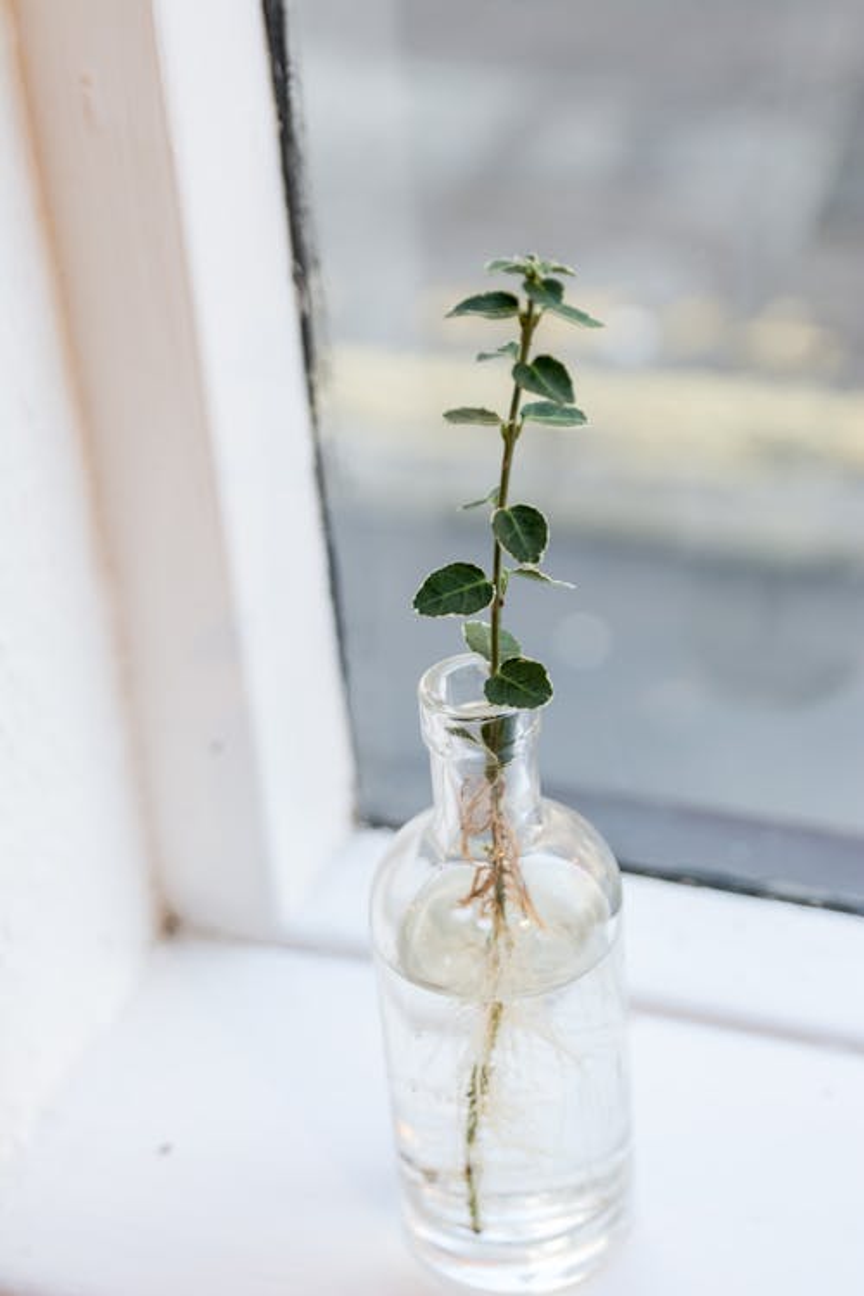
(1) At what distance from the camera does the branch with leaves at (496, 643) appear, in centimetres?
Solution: 57.8 cm.
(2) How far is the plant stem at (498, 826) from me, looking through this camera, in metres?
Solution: 0.609 m.
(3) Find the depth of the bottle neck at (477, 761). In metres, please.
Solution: 0.600 m.
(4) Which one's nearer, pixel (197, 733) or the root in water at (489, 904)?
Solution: The root in water at (489, 904).
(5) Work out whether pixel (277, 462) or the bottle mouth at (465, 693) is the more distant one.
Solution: Pixel (277, 462).
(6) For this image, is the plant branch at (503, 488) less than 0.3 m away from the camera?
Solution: No.
